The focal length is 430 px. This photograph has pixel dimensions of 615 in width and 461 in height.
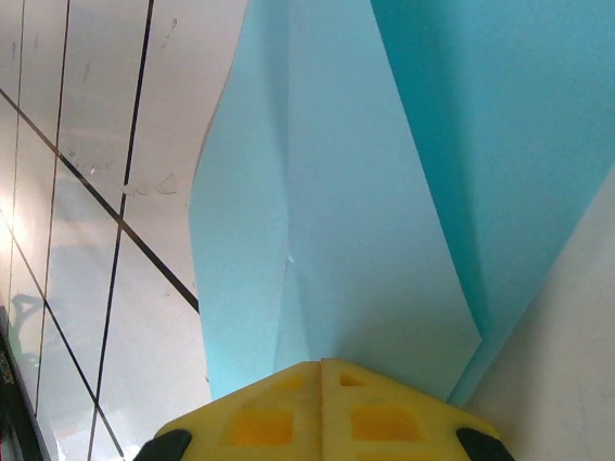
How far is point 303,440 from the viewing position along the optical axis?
6.2 cm

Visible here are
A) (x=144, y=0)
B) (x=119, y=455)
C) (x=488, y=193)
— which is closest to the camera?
(x=488, y=193)

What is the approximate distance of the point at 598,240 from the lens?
6.0 centimetres

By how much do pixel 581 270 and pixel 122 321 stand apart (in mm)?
176

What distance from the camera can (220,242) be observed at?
0.128 metres

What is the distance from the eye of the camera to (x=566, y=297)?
63 millimetres

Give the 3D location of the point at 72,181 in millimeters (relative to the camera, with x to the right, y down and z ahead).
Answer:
(-125, -26, 228)

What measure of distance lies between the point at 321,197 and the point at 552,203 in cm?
4.8

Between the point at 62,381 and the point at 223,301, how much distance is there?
0.191m

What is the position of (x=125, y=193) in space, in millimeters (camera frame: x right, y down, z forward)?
(-75, -15, 177)

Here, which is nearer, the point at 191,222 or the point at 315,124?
the point at 315,124

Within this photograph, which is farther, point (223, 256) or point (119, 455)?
point (119, 455)

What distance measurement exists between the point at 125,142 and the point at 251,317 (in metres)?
0.101

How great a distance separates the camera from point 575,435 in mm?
63

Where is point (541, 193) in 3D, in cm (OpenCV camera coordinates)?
(3.6, -0.6, 6.5)

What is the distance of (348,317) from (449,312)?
0.024 meters

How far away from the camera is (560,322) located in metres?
0.064

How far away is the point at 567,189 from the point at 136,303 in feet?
0.525

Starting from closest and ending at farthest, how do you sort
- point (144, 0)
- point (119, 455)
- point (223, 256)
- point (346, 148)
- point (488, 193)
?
point (488, 193) → point (346, 148) → point (223, 256) → point (144, 0) → point (119, 455)

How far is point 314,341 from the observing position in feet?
0.332

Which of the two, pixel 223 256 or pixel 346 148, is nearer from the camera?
pixel 346 148

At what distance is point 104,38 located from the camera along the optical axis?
187mm

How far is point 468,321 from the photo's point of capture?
0.243ft
